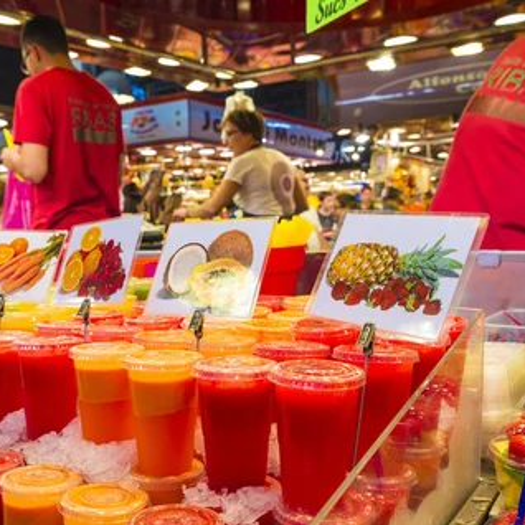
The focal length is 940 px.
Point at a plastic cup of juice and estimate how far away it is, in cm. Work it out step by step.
Pixel: (316, 428)
Edges: (309, 512), (321, 360)
Size in pixels = sqrt((321 - 309)^2 + (512 - 360)^2) = 152 px
Physical size ≈ 15.5 cm
Distance from the camera = focal length * physical size / size in pixels = 940 * 15.5 / 152 = 95.9 cm
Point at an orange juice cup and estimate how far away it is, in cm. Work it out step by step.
Pixel: (164, 410)
Edges: (160, 350), (165, 476)
Size in pixels = sqrt((165 - 160)^2 + (476 - 350)^2) = 126 px
Physical size ≈ 13.6 cm
Distance from the camera = focal length * physical size / size in pixels = 940 * 13.6 / 126 = 101.5 cm
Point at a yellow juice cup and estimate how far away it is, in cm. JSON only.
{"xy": [35, 519], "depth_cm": 96.4}
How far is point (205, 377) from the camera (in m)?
0.997
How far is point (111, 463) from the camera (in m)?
1.056
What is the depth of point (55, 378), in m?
1.159
